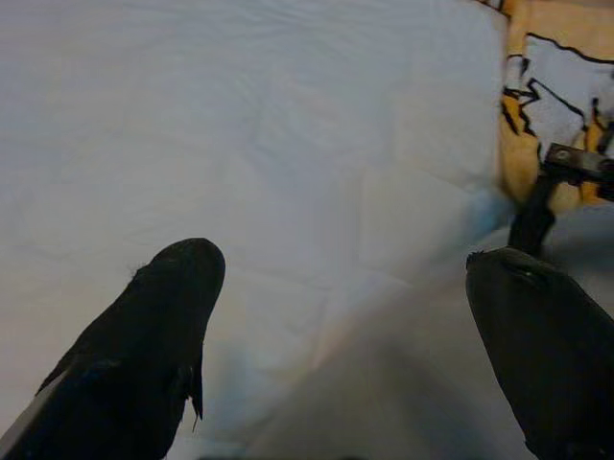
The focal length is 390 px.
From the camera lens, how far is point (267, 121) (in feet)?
1.106

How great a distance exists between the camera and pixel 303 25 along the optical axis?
16.37 inches

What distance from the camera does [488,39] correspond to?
45.9 cm

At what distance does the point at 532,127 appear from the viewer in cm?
38.5

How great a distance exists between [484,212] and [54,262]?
0.344m

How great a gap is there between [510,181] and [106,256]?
1.176 feet

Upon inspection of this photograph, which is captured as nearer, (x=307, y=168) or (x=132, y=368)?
(x=132, y=368)

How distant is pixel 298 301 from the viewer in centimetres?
26.6

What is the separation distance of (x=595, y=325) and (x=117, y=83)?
365 millimetres

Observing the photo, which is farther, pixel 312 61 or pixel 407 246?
pixel 312 61

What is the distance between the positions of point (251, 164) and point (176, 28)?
18.1 centimetres

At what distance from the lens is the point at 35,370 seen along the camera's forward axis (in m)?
0.215

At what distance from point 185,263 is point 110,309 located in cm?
1.8

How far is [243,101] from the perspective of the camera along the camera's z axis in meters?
0.344

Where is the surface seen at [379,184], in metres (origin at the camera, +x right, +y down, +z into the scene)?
(0.058, -0.040, 0.327)

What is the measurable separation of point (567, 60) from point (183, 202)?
436 mm

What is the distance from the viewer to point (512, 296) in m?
0.081

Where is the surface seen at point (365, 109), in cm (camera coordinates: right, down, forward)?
(5.1, -11.4, 36.6)

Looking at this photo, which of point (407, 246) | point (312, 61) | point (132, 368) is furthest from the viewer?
point (312, 61)

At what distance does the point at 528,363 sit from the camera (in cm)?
7.6

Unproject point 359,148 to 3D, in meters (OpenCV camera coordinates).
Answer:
(0.043, -0.073, 0.341)

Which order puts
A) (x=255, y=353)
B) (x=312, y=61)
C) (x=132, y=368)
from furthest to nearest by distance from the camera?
(x=312, y=61) → (x=255, y=353) → (x=132, y=368)

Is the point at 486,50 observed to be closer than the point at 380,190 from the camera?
No
